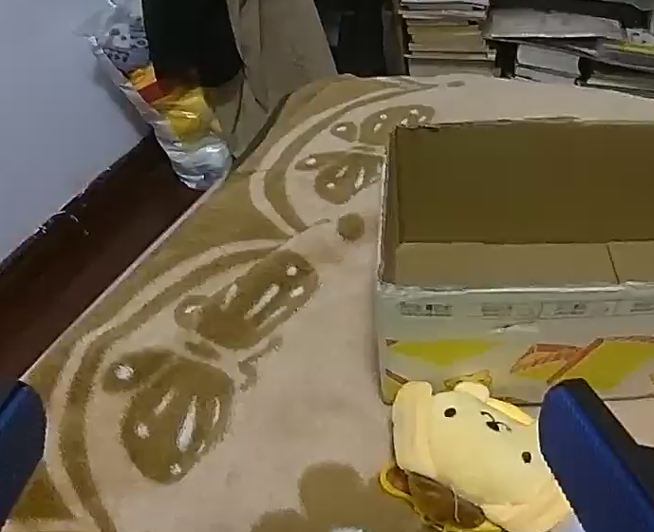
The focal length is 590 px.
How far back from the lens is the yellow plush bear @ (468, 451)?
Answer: The depth is 28.2 centimetres.
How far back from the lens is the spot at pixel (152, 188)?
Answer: The depth is 143.5 centimetres.
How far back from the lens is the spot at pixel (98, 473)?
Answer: The depth is 34.8 centimetres.
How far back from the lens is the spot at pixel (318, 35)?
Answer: The depth is 120.2 centimetres.
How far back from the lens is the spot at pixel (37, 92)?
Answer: The depth is 108.5 centimetres.
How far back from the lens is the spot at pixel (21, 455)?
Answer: The depth is 8.9 centimetres.
